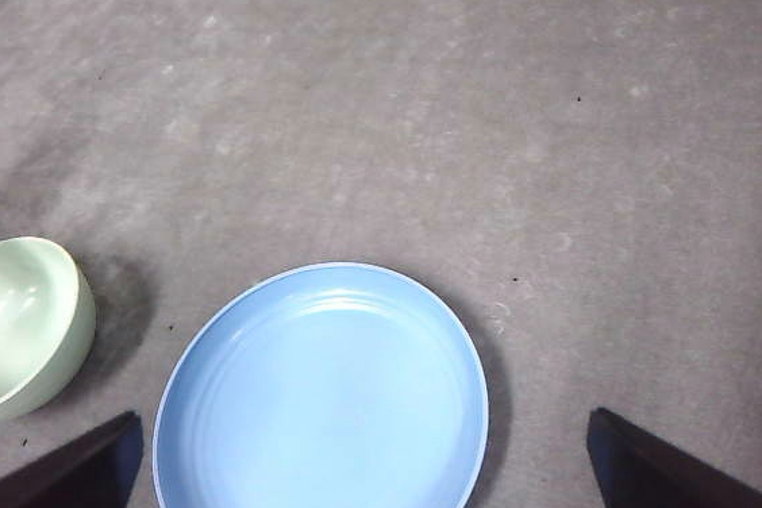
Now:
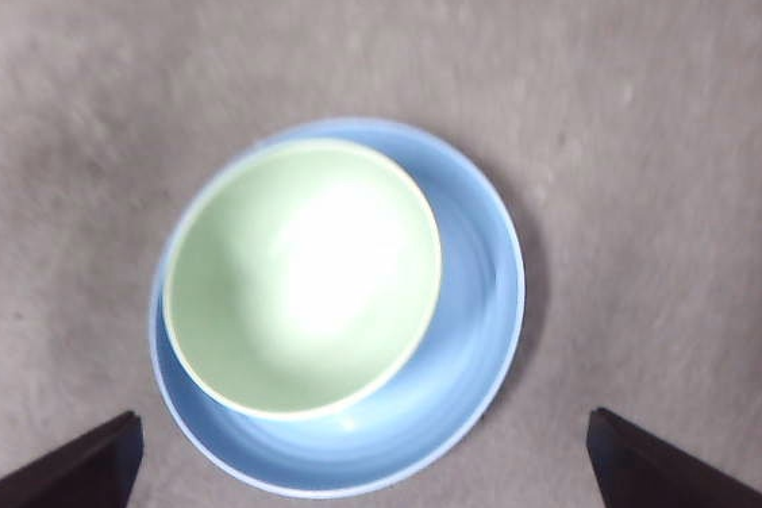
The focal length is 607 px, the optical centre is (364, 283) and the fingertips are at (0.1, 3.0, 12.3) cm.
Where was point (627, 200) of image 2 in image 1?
[573, 331]
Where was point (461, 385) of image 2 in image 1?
[436, 497]
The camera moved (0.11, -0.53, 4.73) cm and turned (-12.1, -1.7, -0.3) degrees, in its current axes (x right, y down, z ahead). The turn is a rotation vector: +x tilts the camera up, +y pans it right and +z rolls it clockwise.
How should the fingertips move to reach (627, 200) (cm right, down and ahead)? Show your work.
Match in image 1: (573, 331)
Lens distortion: small
Corrected for the turn = (573, 331) rotated by (12.1, 1.7, 0.3) degrees = (595, 203)
Shift in x = 595 − 627 = -32 px
Pixels from centre = 595 − 364 = 231 px
Depth = (focal length × move right − pixels from centre × move ahead) ÷ shift = (607 × 0.11 − 231 × 4.73) ÷ (-32) = (66.77 − 1092.63) ÷ (-32) = -1025.86 ÷ (-32) = 32.1 cm
Right of the camera = (x − centre x) × depth ÷ focal length = (627 − 364) × 32.1 ÷ 607 = 13.9 cm
Down from the camera = (y − centre y) × depth ÷ focal length = (200 − 283) × 32.1 ÷ 607 = -4.4 cm
Offset = (right, down, depth) − fingertips = (13.9, -4.4, 32.1) − (0.1, 3.0, 12.3) = (13.8, -7.4, 19.8) cm
Between the fingers? no
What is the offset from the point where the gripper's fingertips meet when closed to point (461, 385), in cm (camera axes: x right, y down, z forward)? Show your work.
Match in image 1: (436, 497)
Lens distortion: small, but the point shifts too little to triangulate reliably
Depth ≈ 29.3 cm
Right of the camera = (x − centre x) × depth ÷ focal length = (461 − 364) × 29.3 ÷ 607 = 4.7 cm
Down from the camera = (y − centre y) × depth ÷ focal length = (385 − 283) × 29.3 ÷ 607 = 4.9 cm
Offset = (right, down, depth) − fingertips = (4.7, 4.9, 29.3) − (0.1, 3.0, 12.3) = (4.6, 1.9, 17.0) cm
Between the fingers? no
